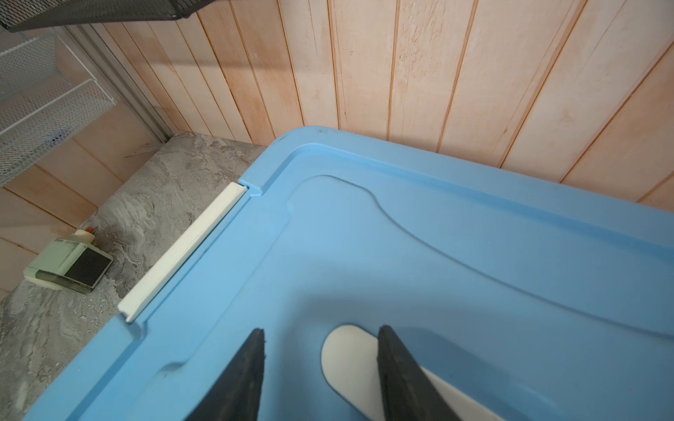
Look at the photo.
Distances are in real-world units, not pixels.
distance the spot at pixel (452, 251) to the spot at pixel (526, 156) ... 26cm
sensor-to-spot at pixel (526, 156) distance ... 28cm
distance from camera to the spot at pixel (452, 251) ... 12cm
